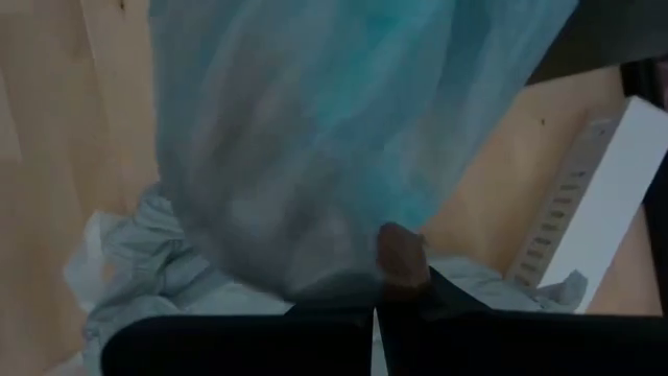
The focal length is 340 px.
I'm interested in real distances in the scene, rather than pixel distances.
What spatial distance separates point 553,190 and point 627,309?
0.152 metres

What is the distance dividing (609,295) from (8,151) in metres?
0.617

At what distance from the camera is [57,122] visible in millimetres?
325

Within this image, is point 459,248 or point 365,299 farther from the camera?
point 459,248

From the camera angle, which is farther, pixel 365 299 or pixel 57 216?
pixel 57 216

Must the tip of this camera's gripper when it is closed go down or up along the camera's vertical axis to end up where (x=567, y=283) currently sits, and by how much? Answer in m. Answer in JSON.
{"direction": "down", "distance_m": 0.064}

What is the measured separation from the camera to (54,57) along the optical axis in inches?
12.78

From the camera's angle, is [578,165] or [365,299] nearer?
[365,299]

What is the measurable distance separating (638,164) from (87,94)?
1.685 feet

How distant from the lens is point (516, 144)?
1.118 ft

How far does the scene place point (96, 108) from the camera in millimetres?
327

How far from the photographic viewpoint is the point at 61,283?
32.7 cm

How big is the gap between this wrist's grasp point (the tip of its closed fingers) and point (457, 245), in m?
0.259

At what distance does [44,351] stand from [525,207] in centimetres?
49.7

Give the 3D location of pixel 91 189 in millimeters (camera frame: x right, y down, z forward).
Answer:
(-240, 0, 327)

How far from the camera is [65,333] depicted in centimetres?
32.7

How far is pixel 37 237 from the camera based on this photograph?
0.325m

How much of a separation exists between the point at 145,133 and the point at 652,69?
0.499 m

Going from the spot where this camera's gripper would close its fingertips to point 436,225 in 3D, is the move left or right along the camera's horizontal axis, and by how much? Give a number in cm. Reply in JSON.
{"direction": "right", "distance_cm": 9.0}

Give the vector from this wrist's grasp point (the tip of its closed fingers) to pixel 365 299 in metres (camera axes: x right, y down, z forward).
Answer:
(-0.005, 0.004, -0.041)

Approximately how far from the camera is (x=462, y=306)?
6.1 centimetres

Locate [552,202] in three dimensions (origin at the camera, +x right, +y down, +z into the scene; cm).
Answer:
(21.0, 1.2, 32.8)

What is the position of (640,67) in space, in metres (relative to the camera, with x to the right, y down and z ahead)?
(0.299, -0.121, 0.331)

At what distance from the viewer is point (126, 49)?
0.327 metres

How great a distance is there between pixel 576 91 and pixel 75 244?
524 millimetres
